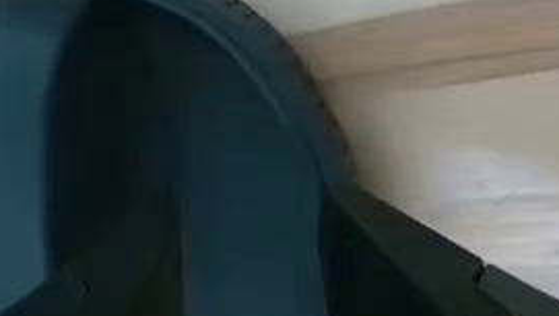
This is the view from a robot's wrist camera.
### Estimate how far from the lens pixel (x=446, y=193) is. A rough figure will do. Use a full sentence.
Seen from the camera, pixel (x=446, y=193) lies at a depth of 15 centimetres.

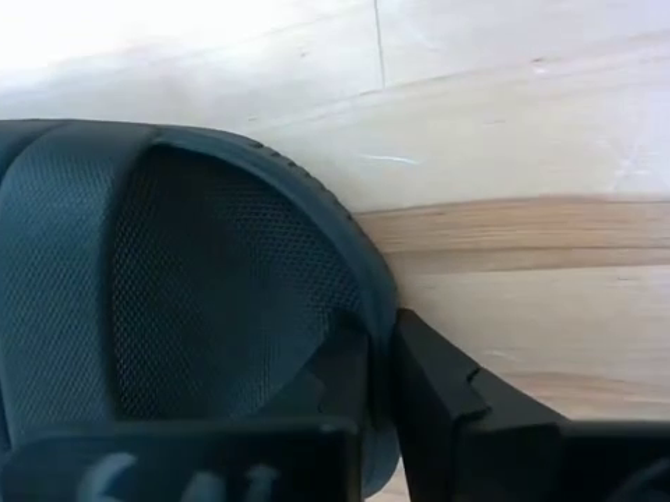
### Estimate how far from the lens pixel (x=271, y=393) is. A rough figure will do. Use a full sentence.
Seen from the camera, pixel (x=271, y=393) lies at a depth of 10 centimetres.

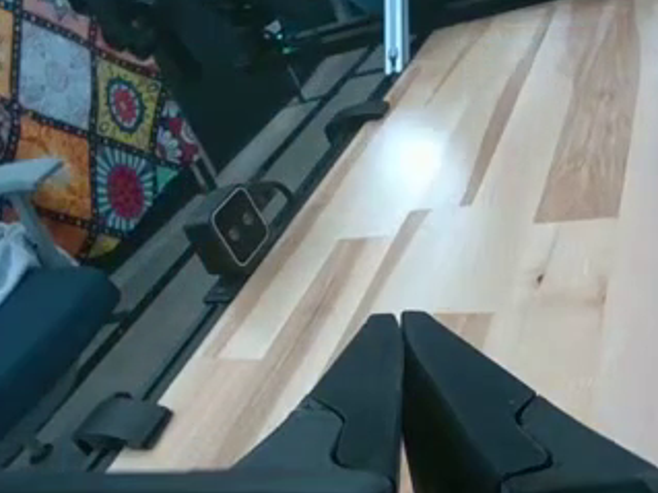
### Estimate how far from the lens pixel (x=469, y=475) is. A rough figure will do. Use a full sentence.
Seen from the camera, pixel (x=469, y=475) lies at a depth of 7 centimetres.

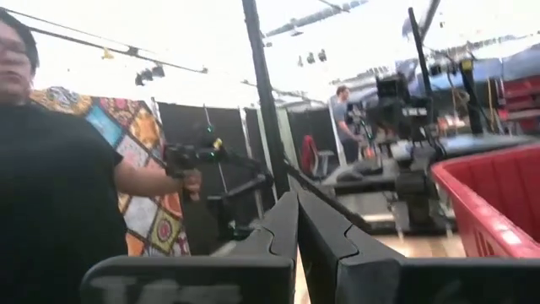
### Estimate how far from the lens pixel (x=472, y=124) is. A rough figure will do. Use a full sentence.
Seen from the camera, pixel (x=472, y=124) lies at a depth of 145 centimetres.

